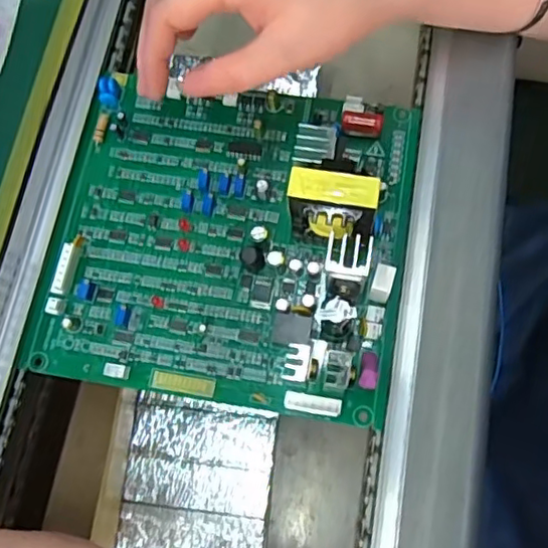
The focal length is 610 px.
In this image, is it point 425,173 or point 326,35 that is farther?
point 425,173

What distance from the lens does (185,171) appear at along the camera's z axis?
342 mm

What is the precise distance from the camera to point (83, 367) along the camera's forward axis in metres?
0.32

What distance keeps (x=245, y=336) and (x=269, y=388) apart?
2.9 centimetres

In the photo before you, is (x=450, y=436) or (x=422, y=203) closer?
(x=450, y=436)

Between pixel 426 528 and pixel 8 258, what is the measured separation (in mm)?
244

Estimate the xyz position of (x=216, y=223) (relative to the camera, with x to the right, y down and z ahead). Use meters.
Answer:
(-0.031, -0.028, 0.333)

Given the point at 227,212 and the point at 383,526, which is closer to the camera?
the point at 383,526

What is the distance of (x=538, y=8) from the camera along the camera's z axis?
12.12 inches

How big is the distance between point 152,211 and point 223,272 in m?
0.05

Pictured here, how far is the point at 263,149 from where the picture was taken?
1.121 feet

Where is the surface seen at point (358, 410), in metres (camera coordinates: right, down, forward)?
(0.043, 0.068, 0.304)

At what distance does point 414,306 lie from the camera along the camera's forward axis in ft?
1.00

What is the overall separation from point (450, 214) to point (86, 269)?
19.5 cm

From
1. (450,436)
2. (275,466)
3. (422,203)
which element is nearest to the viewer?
(450,436)

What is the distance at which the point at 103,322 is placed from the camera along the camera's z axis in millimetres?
323

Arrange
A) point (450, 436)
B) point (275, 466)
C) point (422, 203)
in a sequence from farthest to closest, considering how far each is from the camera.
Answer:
1. point (275, 466)
2. point (422, 203)
3. point (450, 436)

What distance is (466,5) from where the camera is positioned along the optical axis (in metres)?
0.30

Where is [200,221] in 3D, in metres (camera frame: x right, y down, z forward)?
(-0.040, -0.029, 0.333)

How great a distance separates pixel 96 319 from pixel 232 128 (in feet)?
0.43

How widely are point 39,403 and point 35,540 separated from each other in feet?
0.40

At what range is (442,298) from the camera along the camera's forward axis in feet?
0.98

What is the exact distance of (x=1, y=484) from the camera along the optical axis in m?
0.31
